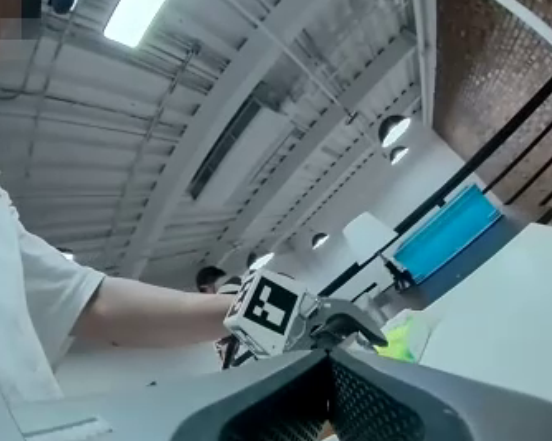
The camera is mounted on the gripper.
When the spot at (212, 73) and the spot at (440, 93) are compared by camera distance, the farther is the spot at (440, 93).
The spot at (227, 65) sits 7 feet from the camera.
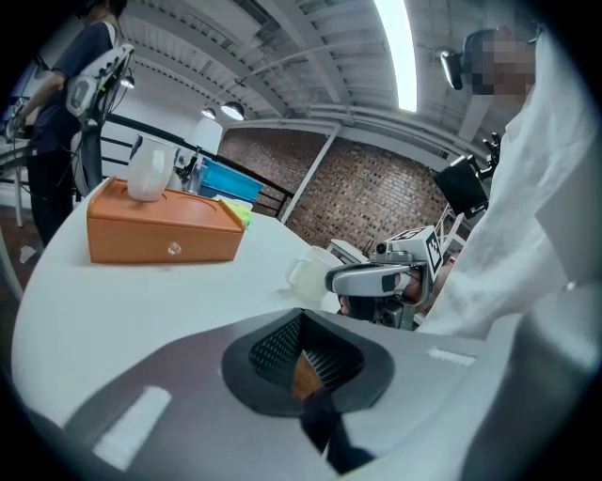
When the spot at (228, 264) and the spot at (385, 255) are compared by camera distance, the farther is the spot at (228, 264).
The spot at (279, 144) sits 10 feet from the camera.
